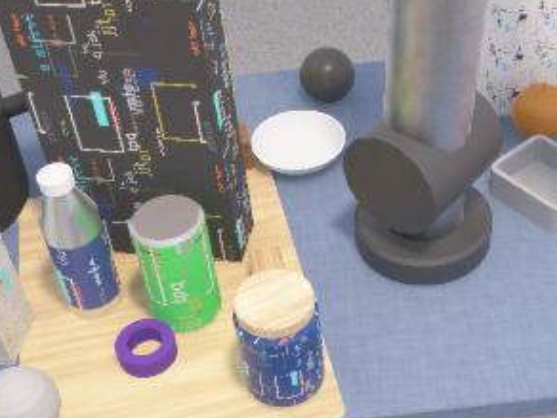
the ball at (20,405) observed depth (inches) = 31.2
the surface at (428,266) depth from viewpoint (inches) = 35.4
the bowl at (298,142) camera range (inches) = 43.2
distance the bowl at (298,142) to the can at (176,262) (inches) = 12.0
